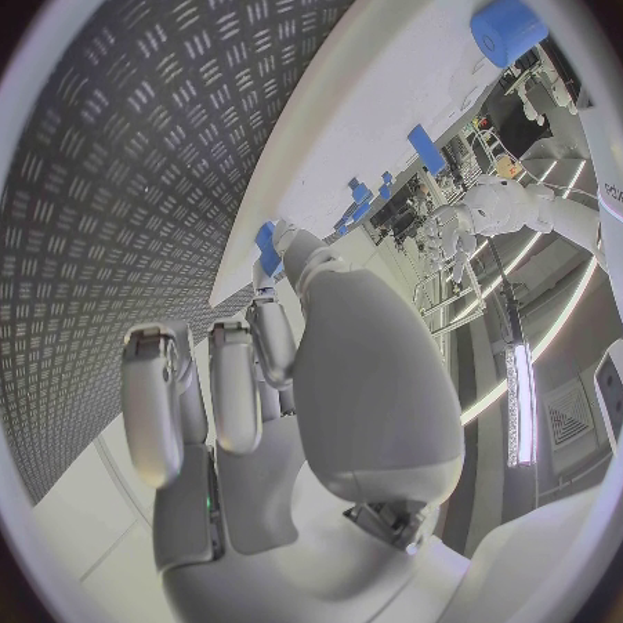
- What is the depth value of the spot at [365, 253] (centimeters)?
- About 133.5 cm
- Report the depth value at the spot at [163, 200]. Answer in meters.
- About 0.055 m
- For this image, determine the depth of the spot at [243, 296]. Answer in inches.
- About 9.6 in
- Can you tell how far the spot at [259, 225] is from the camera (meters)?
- About 0.115 m
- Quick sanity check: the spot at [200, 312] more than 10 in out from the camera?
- No
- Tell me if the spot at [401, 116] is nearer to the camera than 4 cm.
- No
